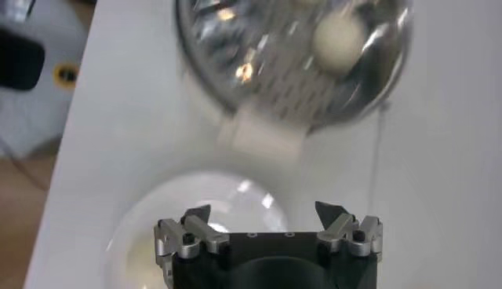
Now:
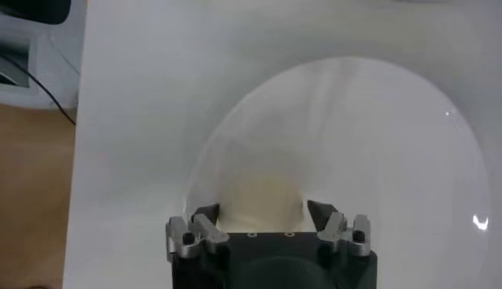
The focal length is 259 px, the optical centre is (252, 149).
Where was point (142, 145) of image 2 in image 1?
[85, 216]
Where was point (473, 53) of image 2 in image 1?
[289, 165]
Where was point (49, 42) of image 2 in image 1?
[14, 104]
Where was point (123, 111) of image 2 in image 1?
[76, 197]
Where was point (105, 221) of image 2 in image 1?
[55, 262]
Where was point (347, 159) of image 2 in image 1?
[210, 226]
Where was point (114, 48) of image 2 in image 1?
[75, 161]
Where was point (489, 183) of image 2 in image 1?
hidden
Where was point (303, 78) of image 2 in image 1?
[181, 183]
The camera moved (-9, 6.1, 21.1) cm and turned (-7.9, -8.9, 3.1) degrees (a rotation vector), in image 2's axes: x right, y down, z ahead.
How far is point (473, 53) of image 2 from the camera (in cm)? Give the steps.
Match in image 1: (289, 165)
Lens distortion: small
Without the rotation = (289, 165) rotated by (7.9, 8.9, -3.1) degrees = (331, 126)
Shift in x = 331 - 473 = -142 px
Pixels from centre = 331 - 252 = 79 px
Depth = (focal length * move right - pixels from centre * move ahead) / shift = (259 * (-9) - 79 * 21.1) / (-142) = (-2331 - 1666.9) / (-142) = -3997.9 / (-142) = 28.2 cm
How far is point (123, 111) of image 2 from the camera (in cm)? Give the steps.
Match in image 1: (76, 197)
Lens distortion: small
Without the rotation = (76, 197) rotated by (7.9, 8.9, -3.1) degrees = (134, 166)
Shift in y = 166 - 111 = 55 px
Pixels from centre = 166 - 149 = 17 px
Depth = (focal length * move down - pixels from centre * move ahead) / shift = (259 * 6.1 - 17 * 21.1) / 55 = (1579.9 - 358.7) / 55 = 1221.2 / 55 = 22.2 cm
